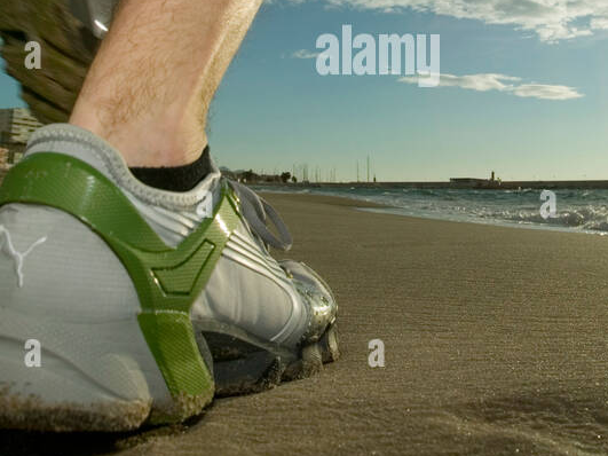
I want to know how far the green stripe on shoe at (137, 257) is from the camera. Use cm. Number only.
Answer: 44.1
